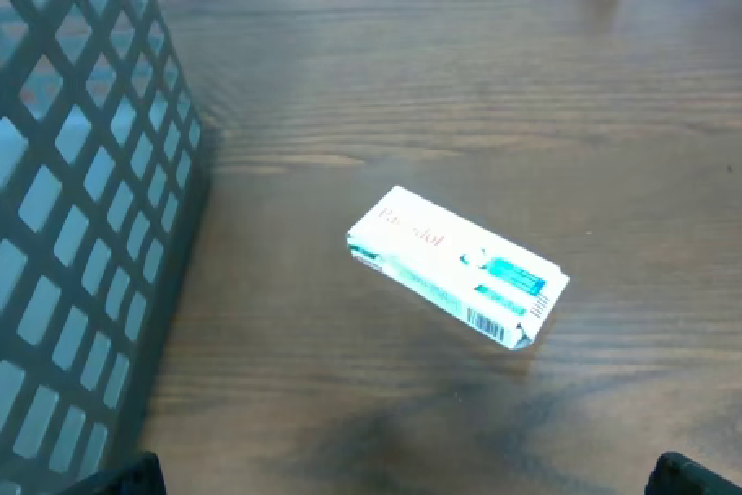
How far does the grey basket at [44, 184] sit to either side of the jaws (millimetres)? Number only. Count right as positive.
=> -140
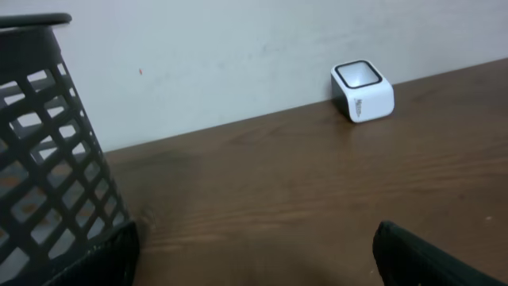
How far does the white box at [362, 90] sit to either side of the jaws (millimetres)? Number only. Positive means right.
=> +194
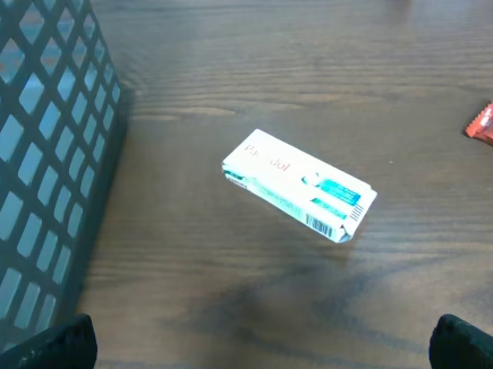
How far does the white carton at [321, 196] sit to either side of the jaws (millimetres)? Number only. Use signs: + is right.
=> +47
